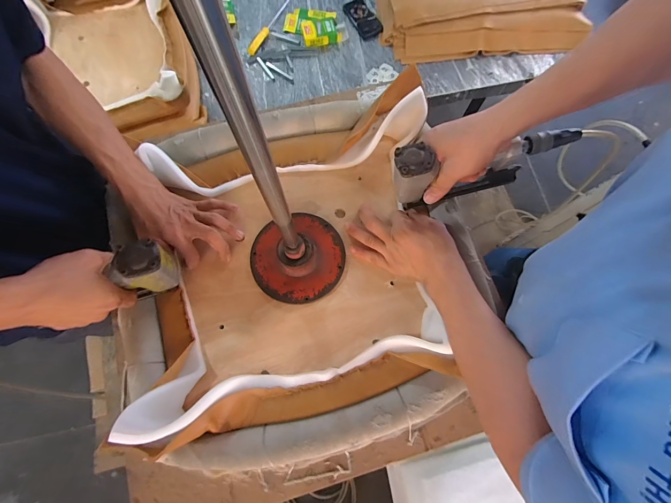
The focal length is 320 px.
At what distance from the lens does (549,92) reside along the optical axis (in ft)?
1.109

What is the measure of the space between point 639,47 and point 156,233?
58.6cm

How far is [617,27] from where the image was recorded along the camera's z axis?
0.993 feet

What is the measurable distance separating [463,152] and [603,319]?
0.242 meters

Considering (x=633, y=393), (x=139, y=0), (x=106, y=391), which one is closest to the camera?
(x=633, y=393)

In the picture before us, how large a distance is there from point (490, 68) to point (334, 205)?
0.893 meters

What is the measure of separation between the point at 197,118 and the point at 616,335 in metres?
1.035

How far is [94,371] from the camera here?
4.256 ft

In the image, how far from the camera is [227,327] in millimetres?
474

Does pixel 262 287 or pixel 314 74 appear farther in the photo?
pixel 314 74

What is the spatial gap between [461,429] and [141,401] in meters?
0.448

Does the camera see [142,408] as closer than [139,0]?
Yes

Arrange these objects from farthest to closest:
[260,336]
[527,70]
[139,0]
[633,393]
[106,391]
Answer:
[106,391]
[527,70]
[139,0]
[260,336]
[633,393]

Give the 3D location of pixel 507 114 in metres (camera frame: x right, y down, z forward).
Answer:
(0.196, -0.155, 0.359)

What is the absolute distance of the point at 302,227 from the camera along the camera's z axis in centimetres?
50.3

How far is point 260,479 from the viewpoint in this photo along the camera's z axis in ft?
1.508

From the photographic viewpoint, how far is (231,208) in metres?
0.515

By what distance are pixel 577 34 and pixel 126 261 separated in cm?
143.7

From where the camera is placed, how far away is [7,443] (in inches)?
52.11

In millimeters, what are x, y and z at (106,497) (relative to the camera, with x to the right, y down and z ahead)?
(-889, 958, 1228)

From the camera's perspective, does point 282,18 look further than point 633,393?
Yes

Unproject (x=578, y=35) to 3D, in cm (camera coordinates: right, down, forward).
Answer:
(80.2, -71.4, 104.2)

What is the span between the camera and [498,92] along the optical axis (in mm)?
1054
